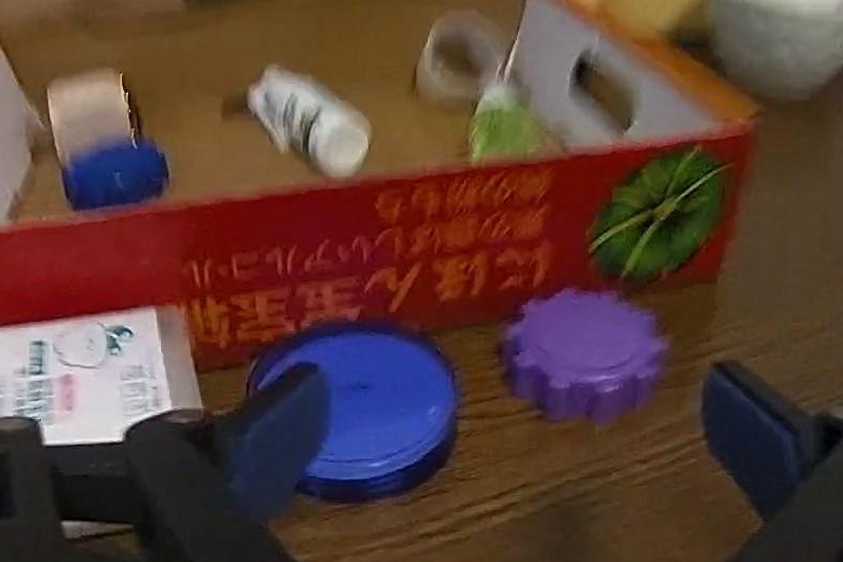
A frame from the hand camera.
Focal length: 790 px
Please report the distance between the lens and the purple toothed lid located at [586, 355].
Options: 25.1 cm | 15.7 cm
25.1 cm
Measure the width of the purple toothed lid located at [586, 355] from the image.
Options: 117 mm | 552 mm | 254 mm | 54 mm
54 mm
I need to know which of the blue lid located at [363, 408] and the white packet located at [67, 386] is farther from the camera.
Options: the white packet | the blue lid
the blue lid
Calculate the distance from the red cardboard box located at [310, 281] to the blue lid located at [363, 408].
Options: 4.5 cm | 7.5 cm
4.5 cm
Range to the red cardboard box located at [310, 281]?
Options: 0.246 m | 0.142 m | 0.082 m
0.246 m
